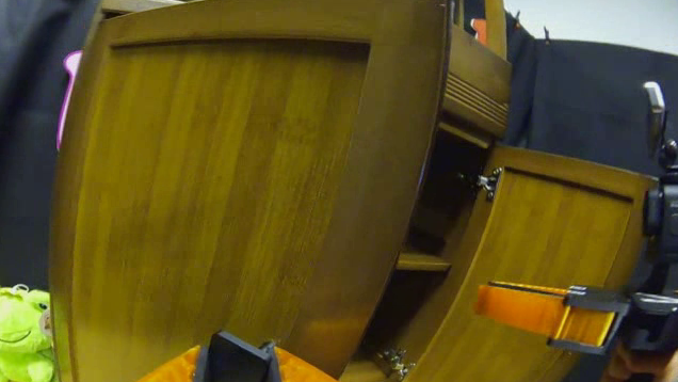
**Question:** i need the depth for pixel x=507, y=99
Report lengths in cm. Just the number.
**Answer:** 45.5

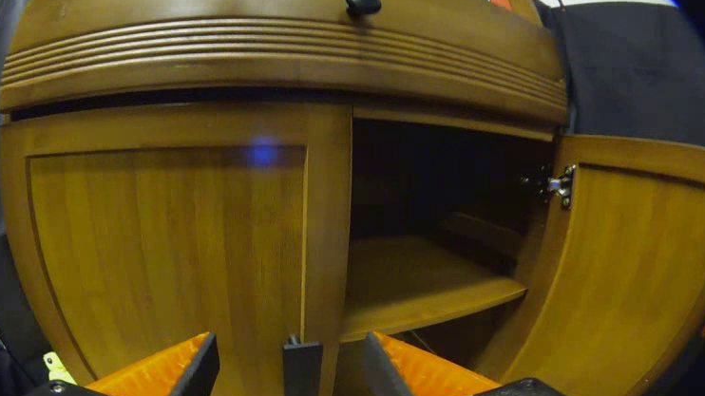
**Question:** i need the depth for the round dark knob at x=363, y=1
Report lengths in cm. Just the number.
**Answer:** 15.9

